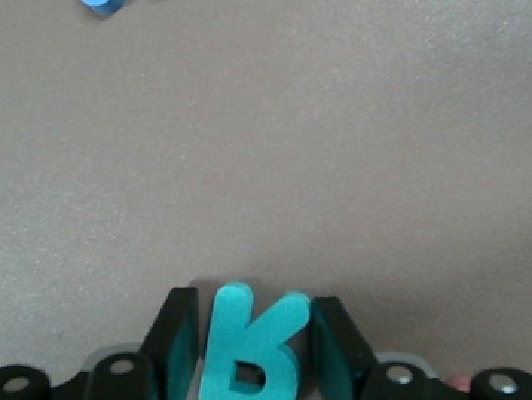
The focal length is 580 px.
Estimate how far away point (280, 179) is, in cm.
15.7
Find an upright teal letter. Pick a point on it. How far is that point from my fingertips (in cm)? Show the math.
Where the fingertips would meet: at (258, 340), depth ≈ 16.4 cm
Upright teal letter: at (248, 357), depth ≈ 14.6 cm
Ahead = object depth - fingertip depth = 14.6 - 16.4 = -1.8 cm
Right of the fingertips ≈ -0.1 cm
Down from the fingertips ≈ -0.3 cm
Straight-line distance = √(ahead² + right² + down²) = √((-1.8)² + (-0.1)² + (-0.3)²) = 1.8 cm
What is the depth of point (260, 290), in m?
0.155
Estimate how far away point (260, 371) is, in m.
0.150
